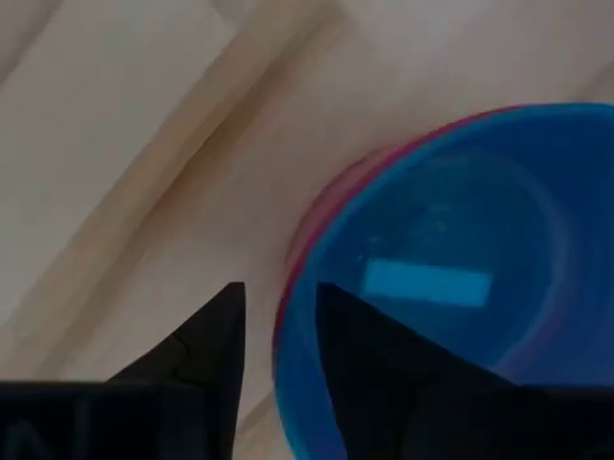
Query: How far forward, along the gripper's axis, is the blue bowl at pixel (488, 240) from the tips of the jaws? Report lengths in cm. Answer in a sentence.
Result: The fingertips would draw even with the blue bowl at pixel (488, 240) after a forward move of 3.8 cm.
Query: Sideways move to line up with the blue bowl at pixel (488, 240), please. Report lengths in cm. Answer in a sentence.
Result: The side offset from the fingertips to the blue bowl at pixel (488, 240) works out to 7.4 cm to the right.
